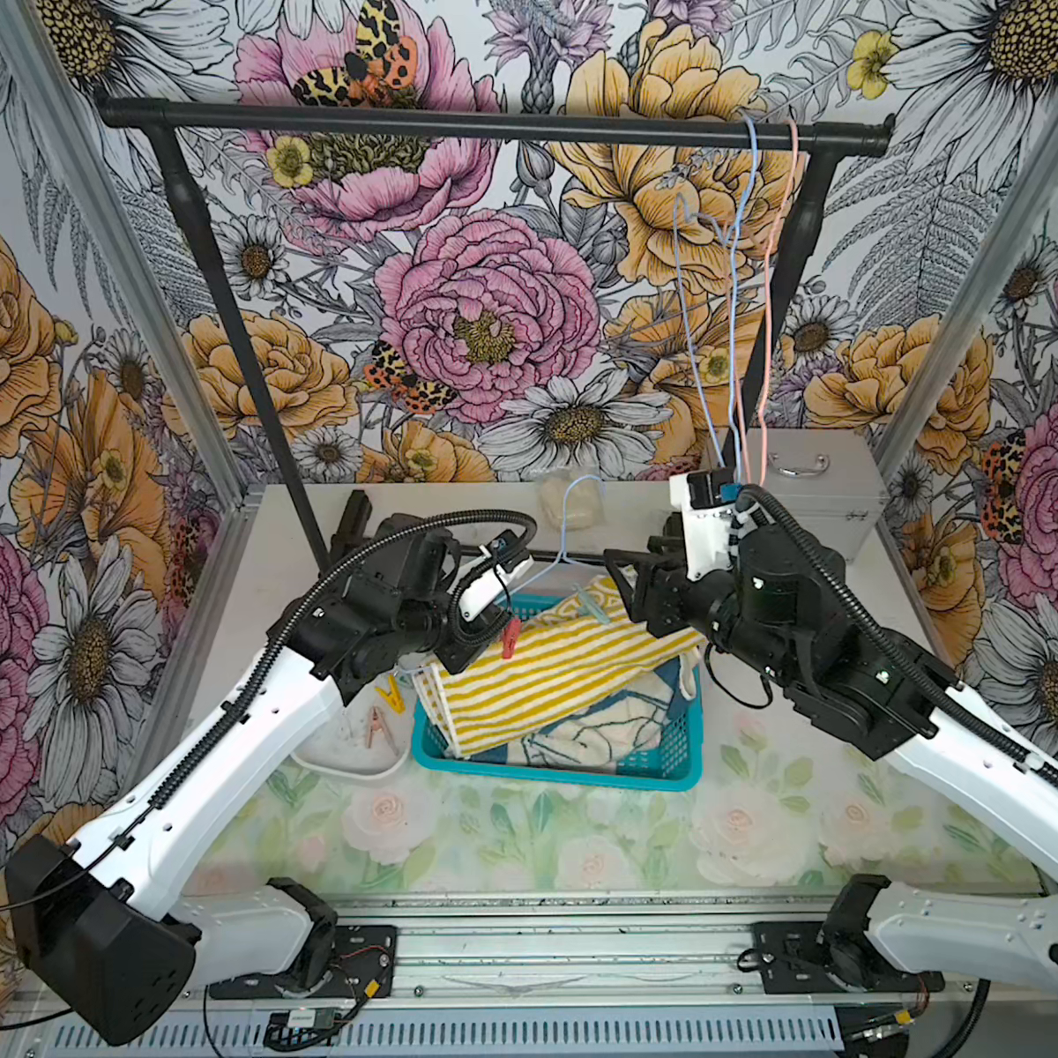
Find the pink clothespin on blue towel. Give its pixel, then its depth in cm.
(376, 719), 93.3 cm
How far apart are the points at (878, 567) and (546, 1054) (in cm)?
88.3
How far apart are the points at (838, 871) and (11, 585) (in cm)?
101.4
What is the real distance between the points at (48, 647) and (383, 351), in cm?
61.0
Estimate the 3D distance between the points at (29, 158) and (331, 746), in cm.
79.4
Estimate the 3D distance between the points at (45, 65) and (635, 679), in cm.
98.2
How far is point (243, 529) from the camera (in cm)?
120.0
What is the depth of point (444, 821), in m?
0.86
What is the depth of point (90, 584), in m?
0.87
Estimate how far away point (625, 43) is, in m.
0.76
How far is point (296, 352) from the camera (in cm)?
106.1
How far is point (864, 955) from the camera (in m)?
0.65
